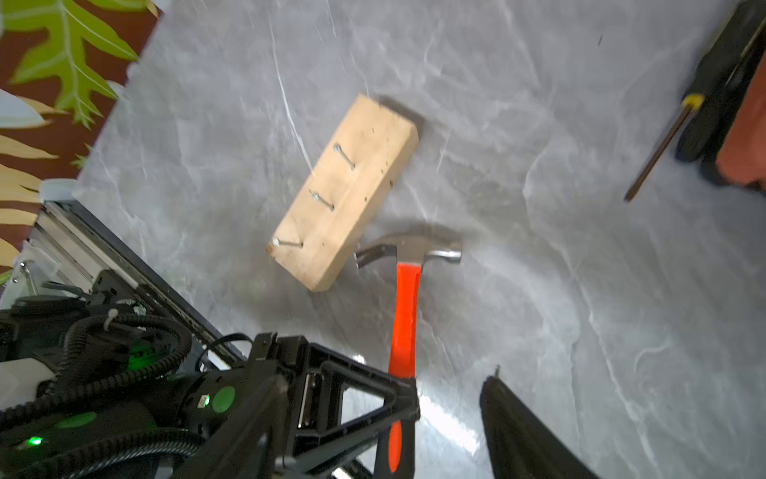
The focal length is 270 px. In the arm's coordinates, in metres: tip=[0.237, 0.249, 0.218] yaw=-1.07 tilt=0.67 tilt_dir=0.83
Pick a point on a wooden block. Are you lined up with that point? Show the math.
Wooden block: at (376, 135)
Spot straight below the gripper: (430, 321)
Gap right in the picture: about -0.050 m
Gap up in the picture: about 0.187 m
Picture right, in the arm's axes = (cos(yaw), sin(yaw)) = (cos(-1.07), sin(-1.07)) = (0.480, -0.877)
Picture up, in the arm's axes = (-sin(yaw), cos(yaw)) = (0.877, 0.480)
Move = gap right * picture right + gap up * picture up = -0.050 * (0.480, -0.877) + 0.187 * (0.877, 0.480) = (0.140, 0.134) m
New position = tip + move = (0.237, 0.249) + (0.140, 0.134) = (0.377, 0.383) m
Distance to move = sqrt(0.140^2 + 0.134^2) = 0.194 m
Lined up (within 0.02 m)? 0.194 >= 0.02, so no
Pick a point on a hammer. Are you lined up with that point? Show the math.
Hammer: at (413, 248)
Spot straight below the gripper: (430, 321)
Gap right in the picture: about -0.016 m
Gap up in the picture: about 0.074 m
Picture right, in the arm's axes = (cos(yaw), sin(yaw)) = (cos(-1.07), sin(-1.07)) = (0.480, -0.877)
Picture up, in the arm's axes = (-sin(yaw), cos(yaw)) = (0.877, 0.480)
Move = gap right * picture right + gap up * picture up = -0.016 * (0.480, -0.877) + 0.074 * (0.877, 0.480) = (0.057, 0.050) m
New position = tip + move = (0.237, 0.249) + (0.057, 0.050) = (0.294, 0.299) m
Distance to move = sqrt(0.057^2 + 0.050^2) = 0.076 m
Lined up (within 0.02 m)? 0.076 >= 0.02, so no
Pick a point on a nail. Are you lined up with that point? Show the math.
Nail: at (339, 150)
Spot straight below the gripper: (430, 321)
Gap right in the picture: about -0.089 m
Gap up in the picture: about 0.171 m
Picture right, in the arm's axes = (cos(yaw), sin(yaw)) = (cos(-1.07), sin(-1.07)) = (0.480, -0.877)
Picture up, in the arm's axes = (-sin(yaw), cos(yaw)) = (0.877, 0.480)
Move = gap right * picture right + gap up * picture up = -0.089 * (0.480, -0.877) + 0.171 * (0.877, 0.480) = (0.107, 0.160) m
New position = tip + move = (0.237, 0.249) + (0.107, 0.160) = (0.344, 0.409) m
Distance to move = sqrt(0.107^2 + 0.160^2) = 0.192 m
Lined up (within 0.02 m)? 0.192 >= 0.02, so no
